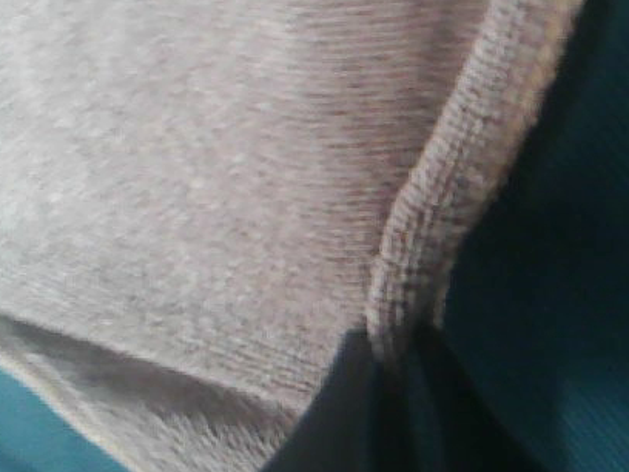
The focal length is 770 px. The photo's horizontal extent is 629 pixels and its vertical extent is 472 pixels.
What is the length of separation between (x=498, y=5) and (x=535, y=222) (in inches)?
1.29

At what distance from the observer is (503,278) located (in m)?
0.120

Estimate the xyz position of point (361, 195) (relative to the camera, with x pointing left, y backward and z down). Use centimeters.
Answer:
(-0.7, -12.1, -0.6)

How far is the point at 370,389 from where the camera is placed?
0.319ft

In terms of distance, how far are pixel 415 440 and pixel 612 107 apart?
48mm

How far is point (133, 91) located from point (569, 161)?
0.252 feet

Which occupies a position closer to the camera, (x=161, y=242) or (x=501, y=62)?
(x=501, y=62)

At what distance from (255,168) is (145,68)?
2.6cm

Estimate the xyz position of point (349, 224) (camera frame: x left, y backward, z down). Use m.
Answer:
(-0.006, -0.125, -0.002)

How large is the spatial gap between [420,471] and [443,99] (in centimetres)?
5.3

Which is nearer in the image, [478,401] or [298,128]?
[478,401]

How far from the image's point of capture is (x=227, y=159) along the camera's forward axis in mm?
133

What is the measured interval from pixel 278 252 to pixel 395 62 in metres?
0.042

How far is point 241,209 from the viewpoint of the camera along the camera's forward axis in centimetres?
13.6

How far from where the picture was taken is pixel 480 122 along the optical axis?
0.341ft

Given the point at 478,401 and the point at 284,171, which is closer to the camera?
the point at 478,401

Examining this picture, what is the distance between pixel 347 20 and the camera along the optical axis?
10.9 centimetres

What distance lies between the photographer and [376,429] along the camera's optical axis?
93 mm

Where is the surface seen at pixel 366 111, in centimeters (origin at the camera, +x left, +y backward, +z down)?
(-0.8, -11.4, -1.9)

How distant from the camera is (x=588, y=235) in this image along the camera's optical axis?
4.23 inches

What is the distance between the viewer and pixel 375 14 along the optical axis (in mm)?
107
